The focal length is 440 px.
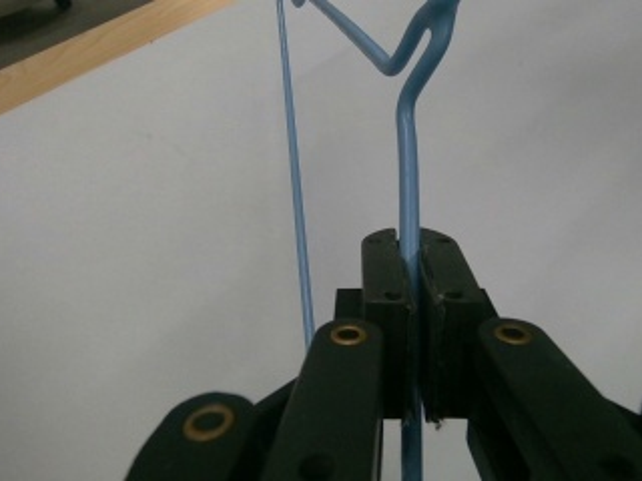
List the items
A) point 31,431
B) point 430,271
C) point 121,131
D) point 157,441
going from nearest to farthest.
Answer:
point 157,441 → point 430,271 → point 31,431 → point 121,131

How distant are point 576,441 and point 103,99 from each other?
359 mm

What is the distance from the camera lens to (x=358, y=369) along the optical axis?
2.53 inches

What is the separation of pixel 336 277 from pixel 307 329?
3.1 centimetres

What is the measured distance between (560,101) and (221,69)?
0.241 metres

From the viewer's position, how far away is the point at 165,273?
24.4 centimetres

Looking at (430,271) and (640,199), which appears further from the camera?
(640,199)

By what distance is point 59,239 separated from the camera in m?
0.266

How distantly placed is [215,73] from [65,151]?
115mm

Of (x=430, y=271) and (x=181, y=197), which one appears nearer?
(x=430, y=271)

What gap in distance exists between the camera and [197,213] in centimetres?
26.3

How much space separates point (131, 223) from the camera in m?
0.266

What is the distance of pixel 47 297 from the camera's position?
246 mm

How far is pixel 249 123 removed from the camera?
0.297 m

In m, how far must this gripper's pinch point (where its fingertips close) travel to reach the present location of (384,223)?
0.132

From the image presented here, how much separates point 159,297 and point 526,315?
0.187 m

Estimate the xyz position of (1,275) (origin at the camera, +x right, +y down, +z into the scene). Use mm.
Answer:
(-177, 20, 258)

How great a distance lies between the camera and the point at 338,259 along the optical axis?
234mm

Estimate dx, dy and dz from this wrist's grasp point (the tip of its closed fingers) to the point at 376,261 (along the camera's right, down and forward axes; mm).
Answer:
(-8, -3, -18)

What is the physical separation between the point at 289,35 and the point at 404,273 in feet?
1.007

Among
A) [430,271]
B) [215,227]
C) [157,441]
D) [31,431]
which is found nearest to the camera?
[157,441]

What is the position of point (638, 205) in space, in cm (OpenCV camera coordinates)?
(17.6, -2.0, 22.5)

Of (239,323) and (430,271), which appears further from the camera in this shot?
(239,323)

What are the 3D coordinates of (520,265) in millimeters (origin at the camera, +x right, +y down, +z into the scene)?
(104, 13, 217)

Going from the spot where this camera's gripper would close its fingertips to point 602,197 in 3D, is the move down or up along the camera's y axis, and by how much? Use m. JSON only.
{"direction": "up", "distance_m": 0.032}

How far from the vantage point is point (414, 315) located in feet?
0.265

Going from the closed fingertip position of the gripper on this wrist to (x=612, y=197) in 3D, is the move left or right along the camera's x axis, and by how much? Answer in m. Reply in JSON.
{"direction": "right", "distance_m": 0.144}
